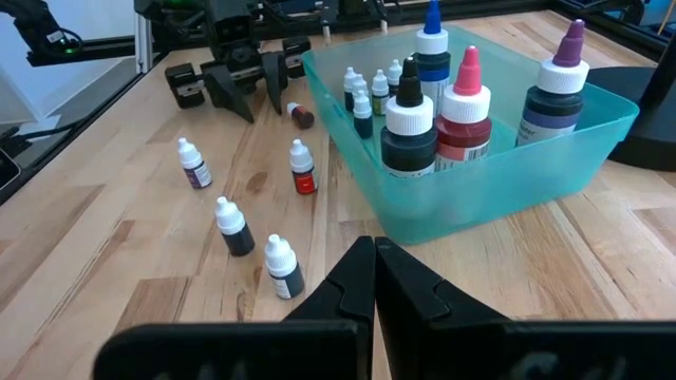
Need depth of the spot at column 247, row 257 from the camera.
25.0 cm
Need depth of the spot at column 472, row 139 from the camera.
20.4 cm
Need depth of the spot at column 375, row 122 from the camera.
37.3 cm
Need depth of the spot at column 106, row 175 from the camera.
35.1 cm
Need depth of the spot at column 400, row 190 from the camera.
19.7 cm
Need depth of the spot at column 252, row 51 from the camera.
43.8 cm
